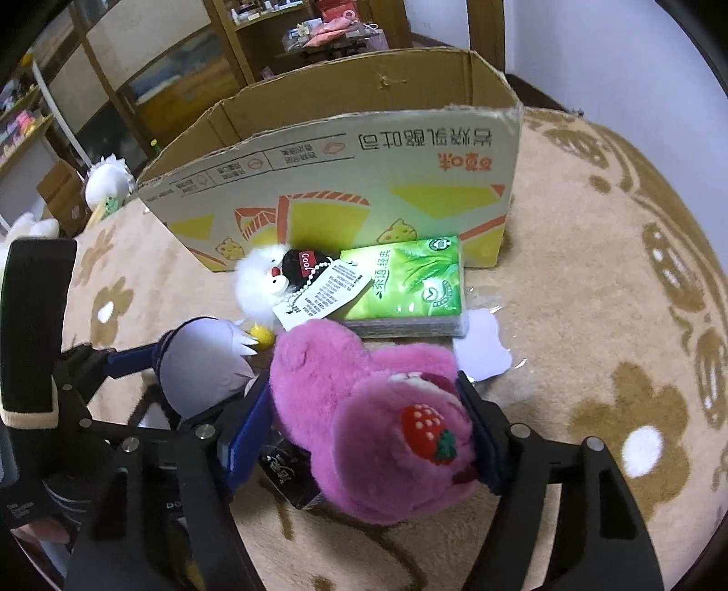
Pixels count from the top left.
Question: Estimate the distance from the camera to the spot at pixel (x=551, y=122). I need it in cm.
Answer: Approximately 25.1 cm.

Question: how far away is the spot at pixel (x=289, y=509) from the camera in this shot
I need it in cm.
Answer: That's 12.6 cm.

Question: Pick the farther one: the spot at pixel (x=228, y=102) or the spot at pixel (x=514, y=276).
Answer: That's the spot at pixel (x=228, y=102).

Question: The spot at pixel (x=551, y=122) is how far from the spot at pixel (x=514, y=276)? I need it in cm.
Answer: I'd say 28.2 cm.

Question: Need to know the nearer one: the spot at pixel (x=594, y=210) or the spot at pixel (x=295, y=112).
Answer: The spot at pixel (x=594, y=210).

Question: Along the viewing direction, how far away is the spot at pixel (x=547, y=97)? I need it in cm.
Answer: Maybe 103.8 cm.

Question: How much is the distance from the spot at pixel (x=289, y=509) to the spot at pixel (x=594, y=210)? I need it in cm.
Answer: Straight line: 31.1 cm.

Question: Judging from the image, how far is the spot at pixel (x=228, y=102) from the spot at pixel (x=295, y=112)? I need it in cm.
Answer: I get 7.3 cm.

